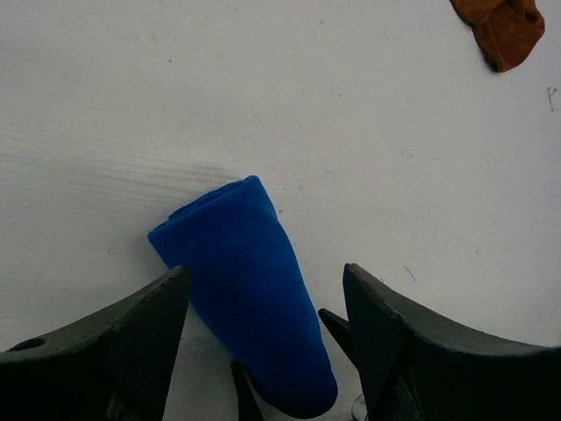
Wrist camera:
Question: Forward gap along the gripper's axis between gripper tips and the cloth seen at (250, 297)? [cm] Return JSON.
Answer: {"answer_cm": 2.4}

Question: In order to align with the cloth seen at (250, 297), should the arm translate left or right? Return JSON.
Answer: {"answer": "left"}

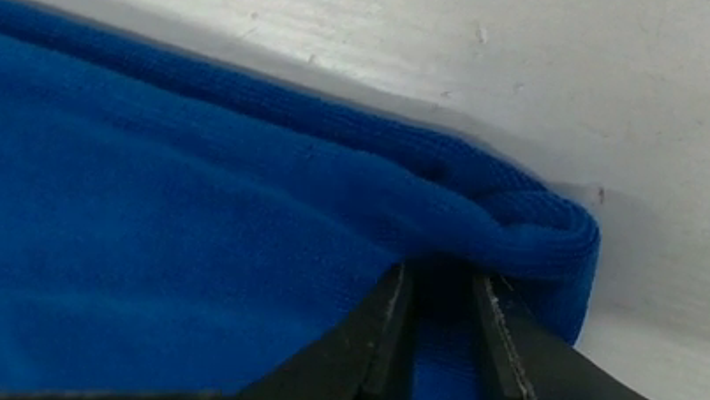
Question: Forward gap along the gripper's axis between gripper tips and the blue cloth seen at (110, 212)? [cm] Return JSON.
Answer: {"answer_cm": 2.3}

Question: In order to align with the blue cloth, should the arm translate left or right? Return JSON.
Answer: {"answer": "left"}

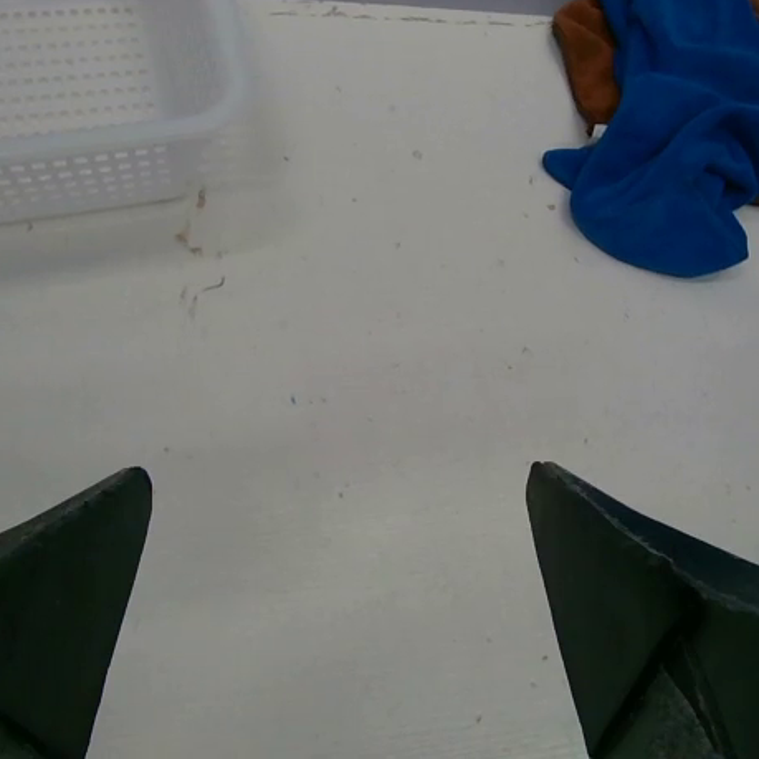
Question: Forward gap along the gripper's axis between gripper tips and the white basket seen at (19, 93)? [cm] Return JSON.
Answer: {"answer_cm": 34.8}

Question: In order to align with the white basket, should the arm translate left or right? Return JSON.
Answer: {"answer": "left"}

